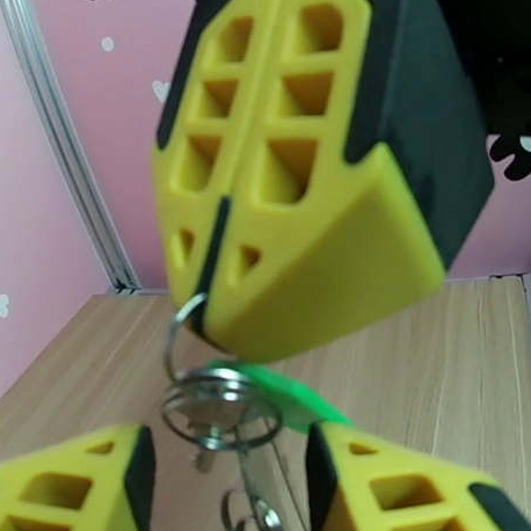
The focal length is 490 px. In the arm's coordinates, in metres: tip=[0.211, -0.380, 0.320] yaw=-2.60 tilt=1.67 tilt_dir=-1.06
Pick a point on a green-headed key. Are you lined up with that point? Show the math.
Green-headed key: at (291, 402)
Where the gripper would land if lowered straight down: (242, 442)
Error right in the picture ≈ 0.013 m
Error up in the picture ≈ -0.003 m
Picture right, in the arm's axes = (cos(yaw), sin(yaw)) = (cos(-2.60), sin(-2.60)) = (-0.857, -0.516)
Picture up, in the arm's axes = (-sin(yaw), cos(yaw)) = (0.516, -0.857)
Move = error right * picture right + error up * picture up = 0.013 * (-0.857, -0.516) + (-0.003) * (0.516, -0.857) = (-0.013, -0.004) m
Goal = tip + move = (0.211, -0.380) + (-0.013, -0.004) = (0.198, -0.384) m
Distance to move = sqrt((-0.013)^2 + (-0.004)^2) = 0.014 m
Lined up (within 0.02 m)? 0.014 < 0.02, so yes
